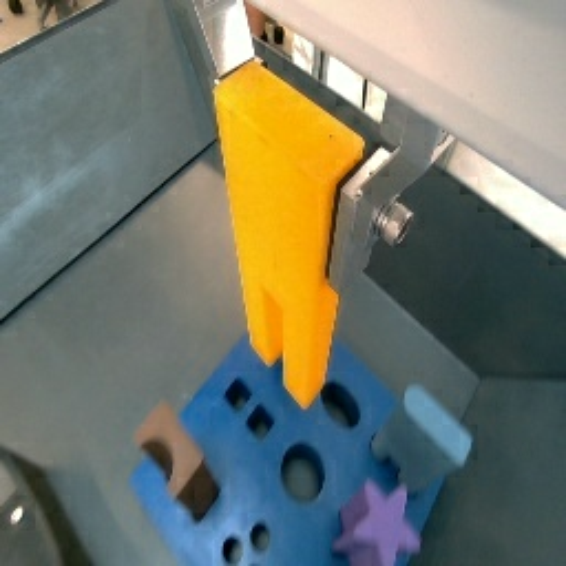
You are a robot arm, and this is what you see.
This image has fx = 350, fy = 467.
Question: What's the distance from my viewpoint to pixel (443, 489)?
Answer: about 14.4 in

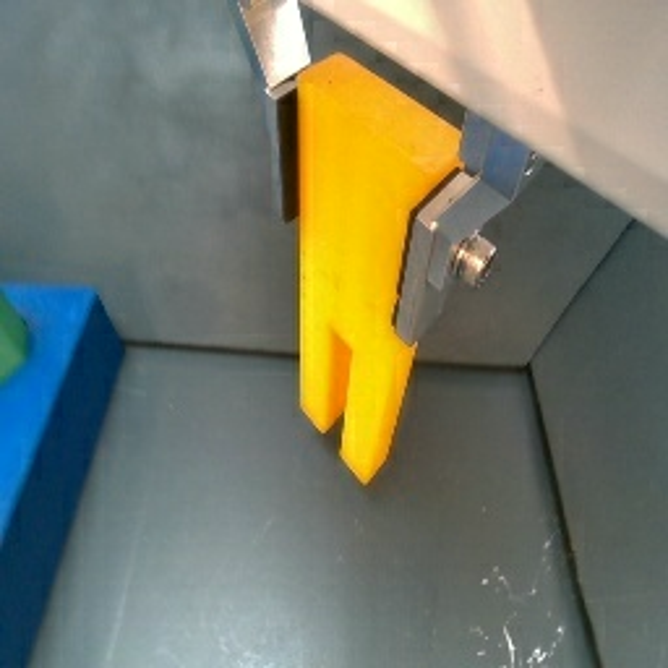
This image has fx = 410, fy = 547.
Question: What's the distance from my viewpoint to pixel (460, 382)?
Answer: about 11.4 in

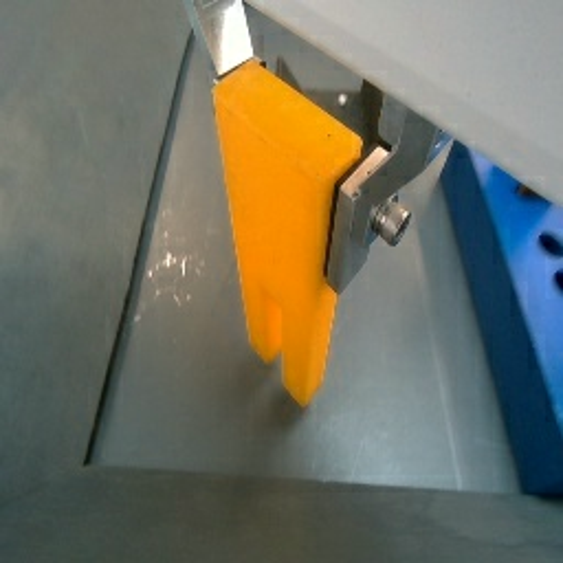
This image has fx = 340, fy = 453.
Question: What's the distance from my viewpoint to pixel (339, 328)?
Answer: about 10.9 in

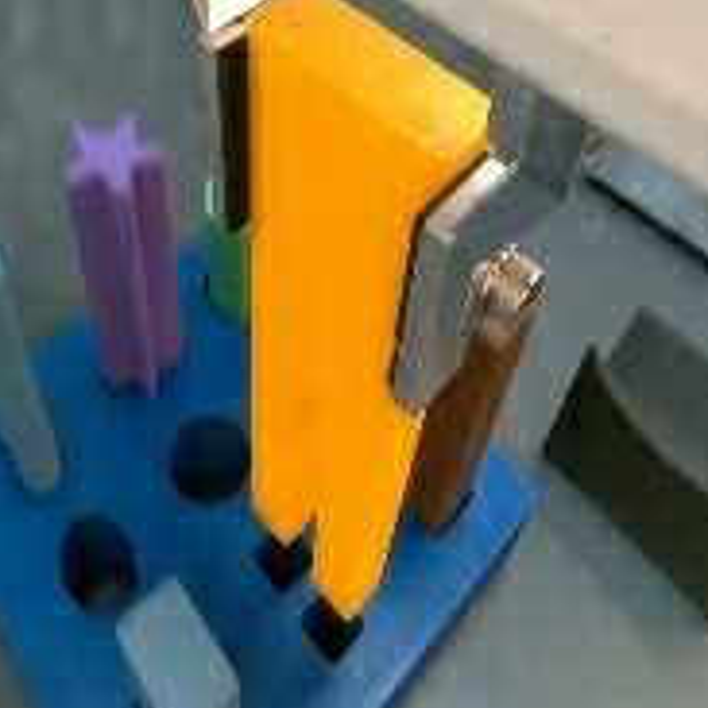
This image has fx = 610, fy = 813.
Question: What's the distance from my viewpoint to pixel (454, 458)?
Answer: about 10.5 in

